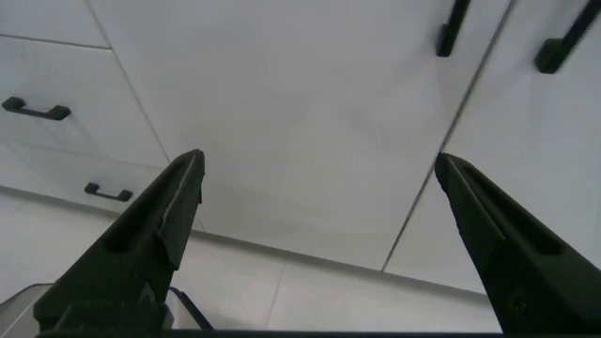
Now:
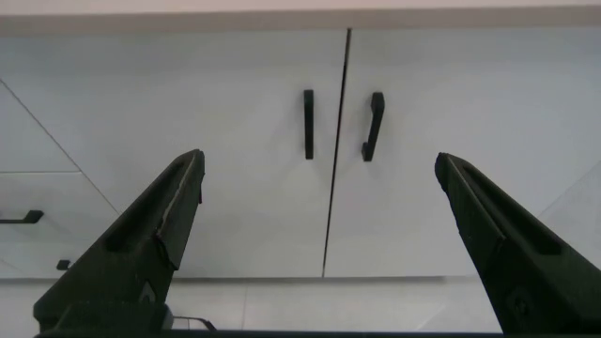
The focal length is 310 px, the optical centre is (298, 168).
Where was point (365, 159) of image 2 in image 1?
[543, 68]
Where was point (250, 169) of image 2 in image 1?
[338, 74]
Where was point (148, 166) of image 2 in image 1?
[198, 48]
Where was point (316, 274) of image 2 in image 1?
[376, 266]
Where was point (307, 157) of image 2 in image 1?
[438, 53]
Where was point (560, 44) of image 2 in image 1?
out of view
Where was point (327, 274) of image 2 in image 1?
[388, 269]
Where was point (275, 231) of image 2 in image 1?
[343, 191]
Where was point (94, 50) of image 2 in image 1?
out of view
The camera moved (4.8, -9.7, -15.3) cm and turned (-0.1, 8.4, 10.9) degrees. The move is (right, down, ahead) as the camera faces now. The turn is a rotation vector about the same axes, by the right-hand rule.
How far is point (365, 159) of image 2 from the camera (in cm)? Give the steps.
Match in image 1: (543, 68)
Lens distortion: small
With the camera's turn undone = (543, 68) rotated by (0.1, -8.4, -10.9) degrees = (456, 40)
Disparity in y = 40 - 159 = -119 px
Pixels from centre = 40 - 168 = -128 px
Depth = (focal length · move down - pixels from centre · move ahead) / disparity = (310 · (-9.7) - (-128) · (-15.3)) / (-119) = (-3007 - 1958.4) / (-119) = -4965.4 / (-119) = 41.7 cm
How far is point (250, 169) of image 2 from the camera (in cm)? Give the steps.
Match in image 1: (338, 74)
Lens distortion: small
With the camera's turn undone = (338, 74) rotated by (0.1, -8.4, -10.9) degrees = (274, 72)
Disparity in y = 72 - 169 = -97 px
Pixels from centre = 72 - 168 = -96 px
Depth = (focal length · move down - pixels from centre · move ahead) / disparity = (310 · (-9.7) - (-96) · (-15.3)) / (-97) = (-3007 - 1468.8) / (-97) = -4475.8 / (-97) = 46.1 cm
